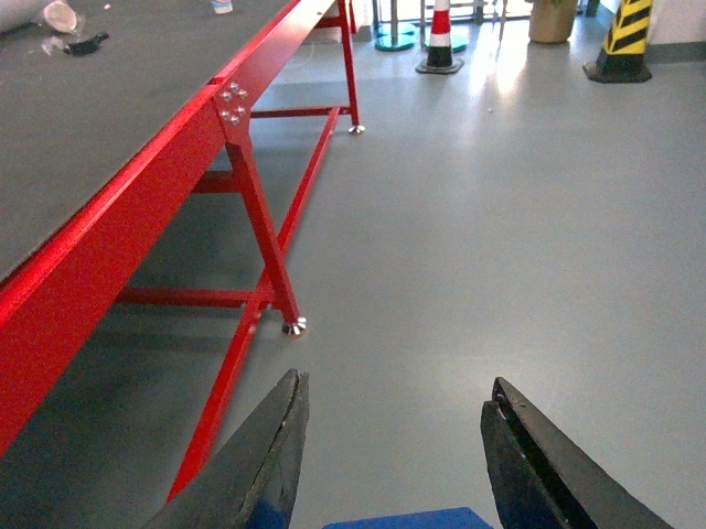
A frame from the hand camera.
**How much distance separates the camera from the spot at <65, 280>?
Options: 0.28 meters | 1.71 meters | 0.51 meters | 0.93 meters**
0.51 meters

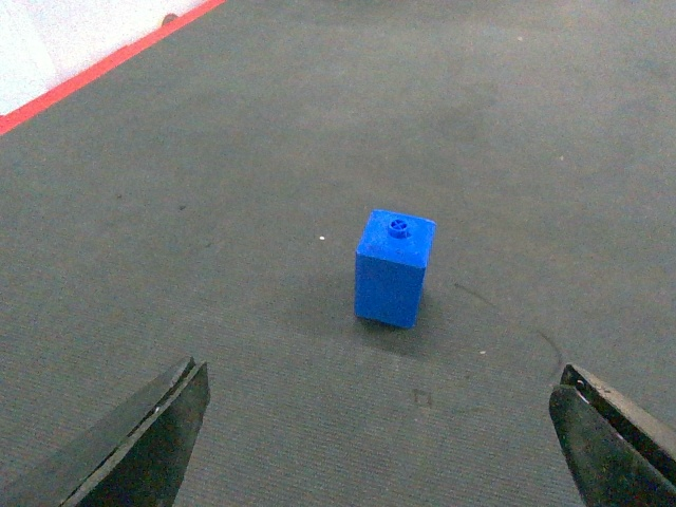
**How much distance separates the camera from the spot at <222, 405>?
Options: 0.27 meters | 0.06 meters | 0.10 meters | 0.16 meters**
0.27 meters

